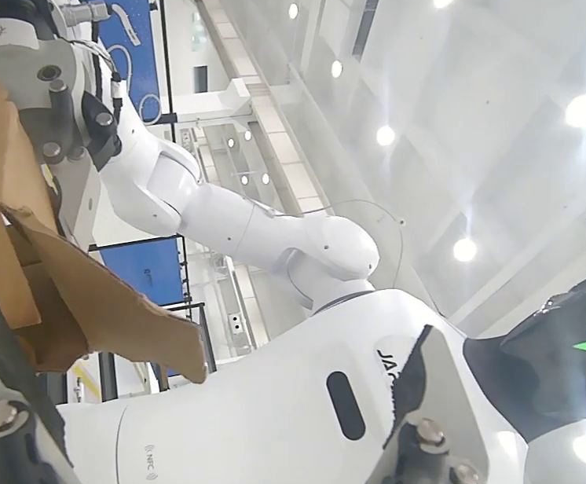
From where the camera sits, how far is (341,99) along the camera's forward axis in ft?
18.971

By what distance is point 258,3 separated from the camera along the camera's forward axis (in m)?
6.749

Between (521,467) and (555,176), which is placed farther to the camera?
(555,176)

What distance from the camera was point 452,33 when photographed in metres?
4.354

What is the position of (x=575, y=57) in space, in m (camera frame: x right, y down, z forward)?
(2.256, -1.466, 3.538)

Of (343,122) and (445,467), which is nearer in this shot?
(445,467)

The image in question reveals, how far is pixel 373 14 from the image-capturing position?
5205 millimetres

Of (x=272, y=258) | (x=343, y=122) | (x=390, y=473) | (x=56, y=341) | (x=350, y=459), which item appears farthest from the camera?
(x=343, y=122)

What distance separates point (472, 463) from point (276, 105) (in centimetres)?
694.8

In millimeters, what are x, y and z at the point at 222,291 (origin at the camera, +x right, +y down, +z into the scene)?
(-1031, 726, 5511)

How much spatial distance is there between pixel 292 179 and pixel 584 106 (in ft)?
11.553

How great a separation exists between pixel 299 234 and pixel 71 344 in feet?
1.482

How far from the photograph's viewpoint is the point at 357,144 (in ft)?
18.649

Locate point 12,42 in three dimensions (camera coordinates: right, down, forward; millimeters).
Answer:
(-137, -101, 178)

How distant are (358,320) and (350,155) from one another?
5.514 metres

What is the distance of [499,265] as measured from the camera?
4329mm

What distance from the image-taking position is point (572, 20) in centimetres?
350.6

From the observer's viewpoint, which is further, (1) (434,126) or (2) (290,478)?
(1) (434,126)

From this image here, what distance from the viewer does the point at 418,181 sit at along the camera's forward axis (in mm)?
4973

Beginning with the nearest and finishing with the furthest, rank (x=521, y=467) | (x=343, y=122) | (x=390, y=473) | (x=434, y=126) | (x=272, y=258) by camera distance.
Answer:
(x=390, y=473), (x=521, y=467), (x=272, y=258), (x=434, y=126), (x=343, y=122)

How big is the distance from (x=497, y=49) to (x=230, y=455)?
4.589 metres

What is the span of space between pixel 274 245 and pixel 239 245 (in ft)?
0.168

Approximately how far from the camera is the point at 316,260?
22.24 inches
